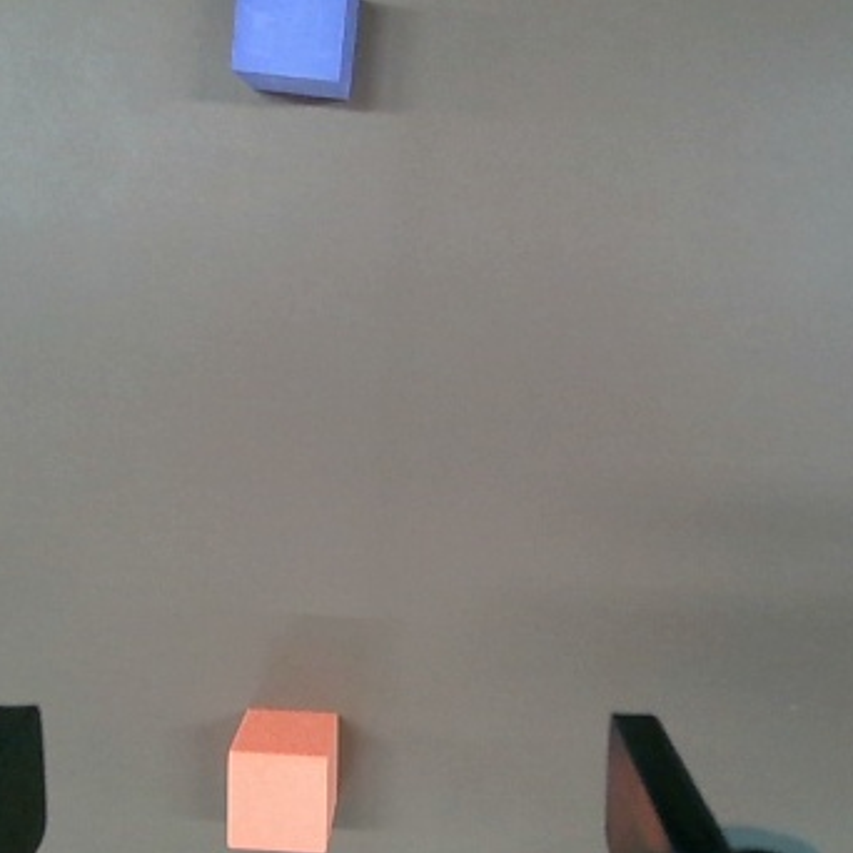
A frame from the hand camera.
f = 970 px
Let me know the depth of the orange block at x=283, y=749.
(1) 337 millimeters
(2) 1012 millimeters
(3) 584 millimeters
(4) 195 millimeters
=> 3
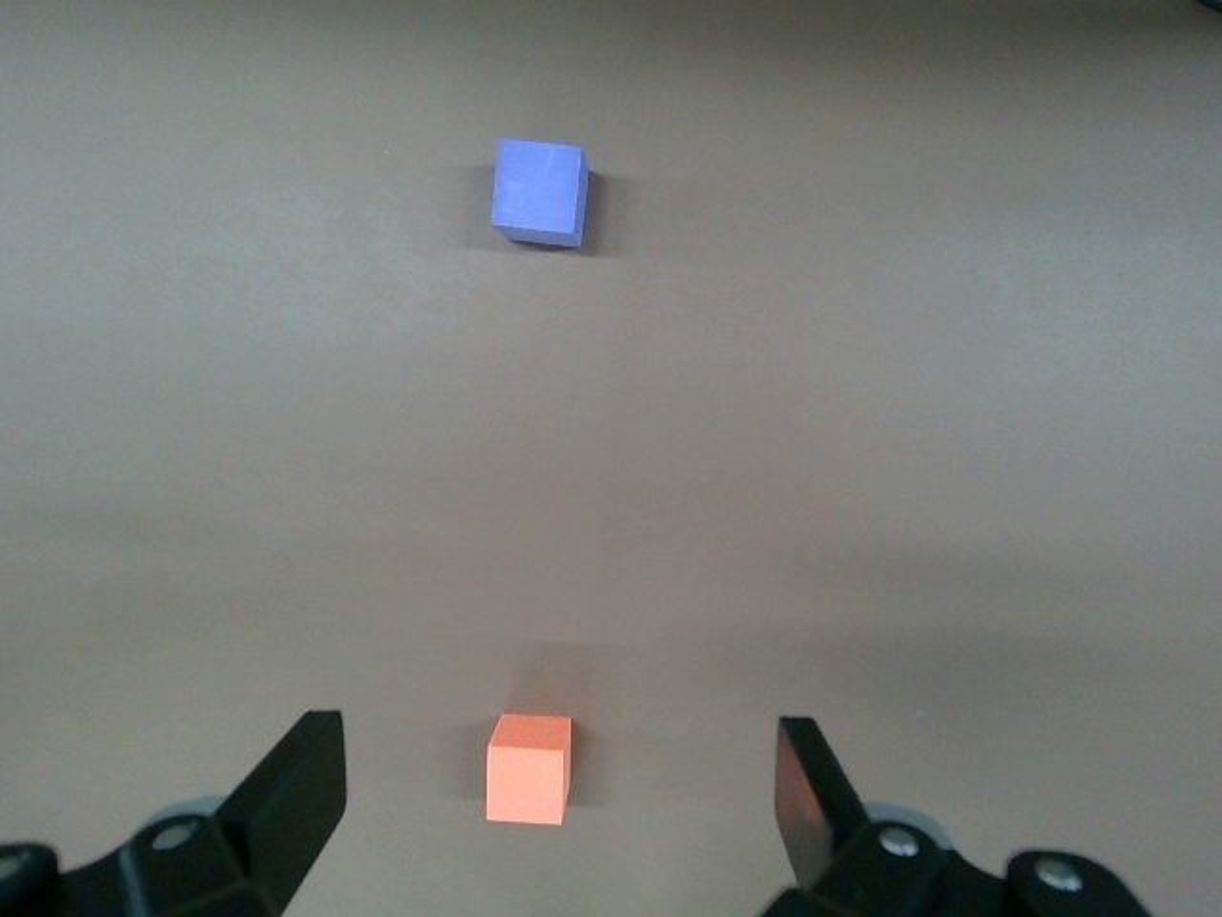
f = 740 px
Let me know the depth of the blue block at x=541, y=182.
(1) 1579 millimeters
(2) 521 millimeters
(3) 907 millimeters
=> 2
